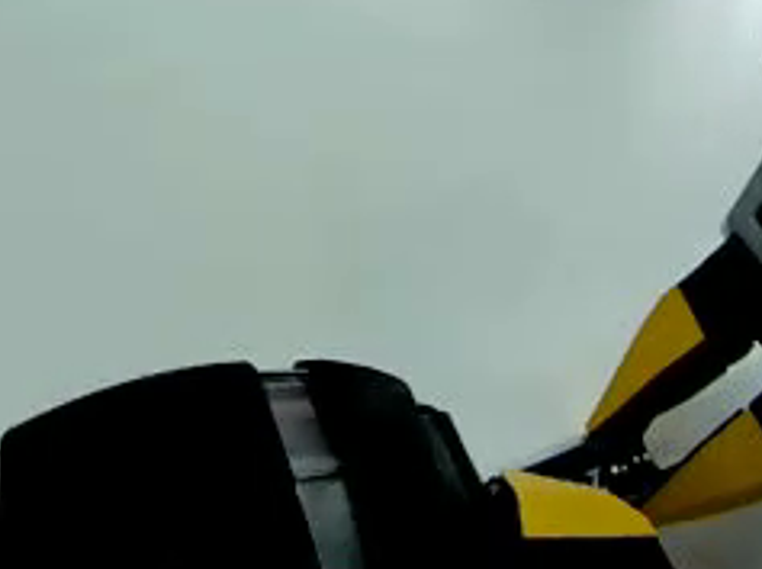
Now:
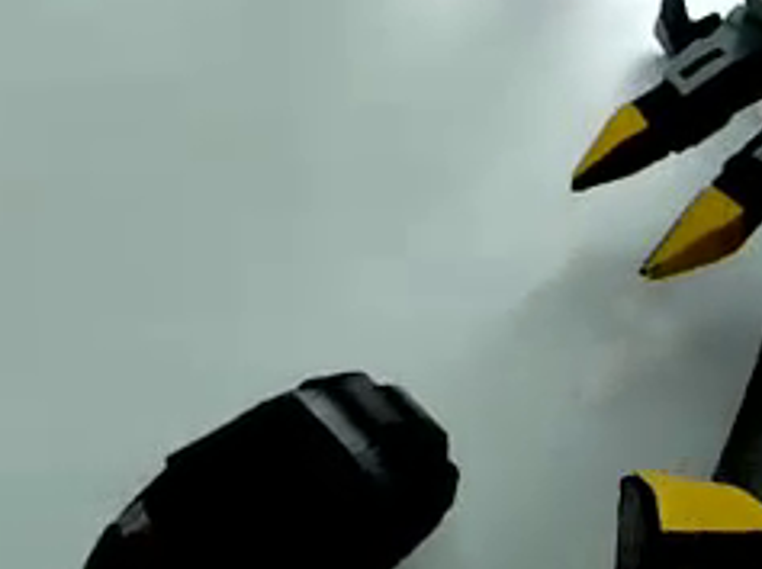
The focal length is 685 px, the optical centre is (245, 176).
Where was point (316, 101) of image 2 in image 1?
[537, 104]
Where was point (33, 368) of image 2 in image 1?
[105, 306]
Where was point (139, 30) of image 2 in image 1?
[360, 4]
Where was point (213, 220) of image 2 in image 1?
[375, 201]
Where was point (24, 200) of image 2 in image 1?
[169, 140]
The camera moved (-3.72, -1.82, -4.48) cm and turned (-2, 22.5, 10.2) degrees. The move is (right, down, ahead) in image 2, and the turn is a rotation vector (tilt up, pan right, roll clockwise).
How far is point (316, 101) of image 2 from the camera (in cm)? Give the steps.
In image 1: (537, 104)
Lens distortion: too large to triangulate
Estimated depth ≈ 39.7 cm
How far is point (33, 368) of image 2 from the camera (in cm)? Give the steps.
In image 1: (105, 306)
Lens distortion: too large to triangulate
Estimated depth ≈ 21.5 cm
